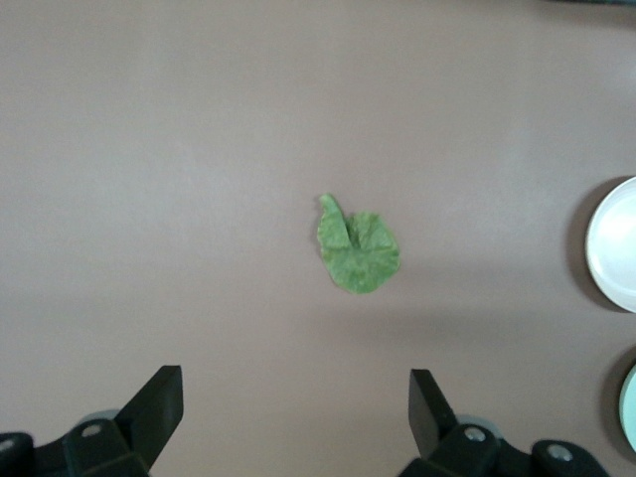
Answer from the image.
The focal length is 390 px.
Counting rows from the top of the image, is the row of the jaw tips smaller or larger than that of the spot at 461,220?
larger

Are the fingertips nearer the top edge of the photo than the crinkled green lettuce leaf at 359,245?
no

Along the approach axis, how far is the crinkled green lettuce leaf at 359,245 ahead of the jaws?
14.7 inches

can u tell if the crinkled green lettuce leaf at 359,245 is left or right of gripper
right

